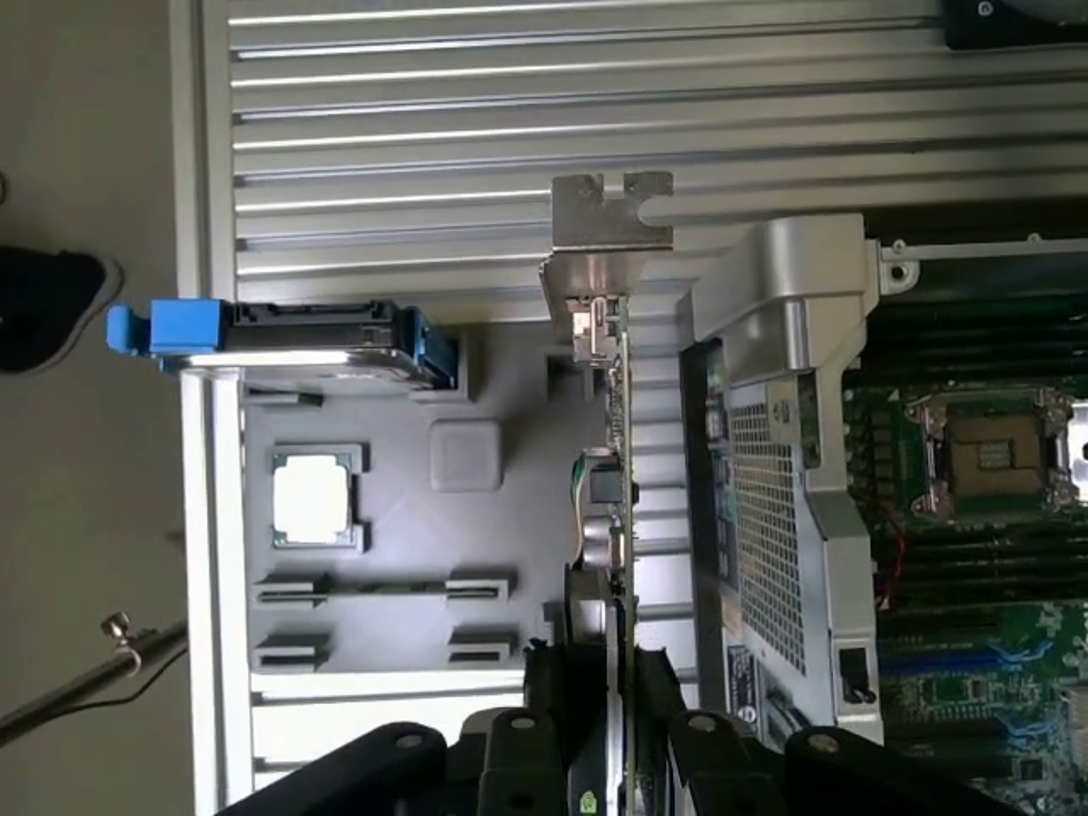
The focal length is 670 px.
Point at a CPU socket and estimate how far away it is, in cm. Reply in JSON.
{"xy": [995, 451], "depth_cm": 38.7}
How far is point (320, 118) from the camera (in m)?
0.419
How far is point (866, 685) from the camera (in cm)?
23.7
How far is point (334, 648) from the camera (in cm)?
39.8
